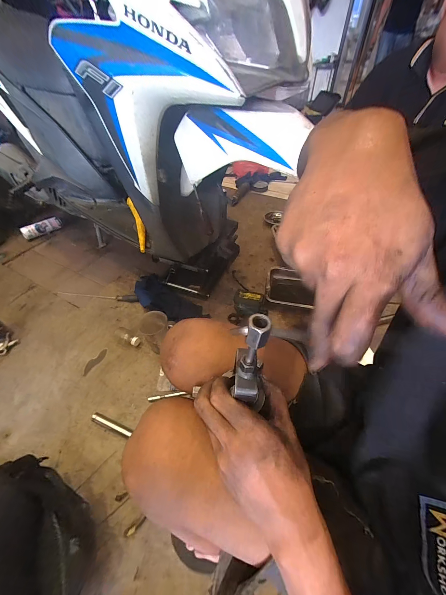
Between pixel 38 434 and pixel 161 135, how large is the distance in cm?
88.4

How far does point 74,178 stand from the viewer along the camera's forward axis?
2.993ft

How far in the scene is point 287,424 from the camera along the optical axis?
23.1 cm

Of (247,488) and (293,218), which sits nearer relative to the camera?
(293,218)

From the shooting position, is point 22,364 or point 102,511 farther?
point 22,364

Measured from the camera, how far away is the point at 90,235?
1433 mm

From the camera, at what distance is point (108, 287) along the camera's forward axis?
1075mm

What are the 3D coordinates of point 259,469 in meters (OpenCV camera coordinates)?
(0.030, 0.141, 0.194)

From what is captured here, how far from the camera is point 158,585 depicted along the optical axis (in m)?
0.468

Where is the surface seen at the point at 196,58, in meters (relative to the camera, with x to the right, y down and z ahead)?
(-0.039, -0.350, 0.344)

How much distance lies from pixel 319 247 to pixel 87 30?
56.4 centimetres

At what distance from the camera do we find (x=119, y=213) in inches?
37.09

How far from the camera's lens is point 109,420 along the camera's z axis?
0.660 metres

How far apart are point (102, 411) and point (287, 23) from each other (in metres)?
0.963

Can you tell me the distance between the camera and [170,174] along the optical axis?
0.725 metres

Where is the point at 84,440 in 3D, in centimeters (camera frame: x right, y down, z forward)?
(-37.9, 39.3, 64.5)

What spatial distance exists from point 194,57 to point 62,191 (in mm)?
866

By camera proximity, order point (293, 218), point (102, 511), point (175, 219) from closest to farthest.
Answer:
1. point (293, 218)
2. point (102, 511)
3. point (175, 219)

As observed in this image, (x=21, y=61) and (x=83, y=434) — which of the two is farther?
(x=21, y=61)

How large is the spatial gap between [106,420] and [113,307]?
471 mm

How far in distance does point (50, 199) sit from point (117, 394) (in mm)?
1042

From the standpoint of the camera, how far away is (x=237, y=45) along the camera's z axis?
41.3cm

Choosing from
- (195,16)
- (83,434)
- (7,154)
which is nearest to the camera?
(195,16)
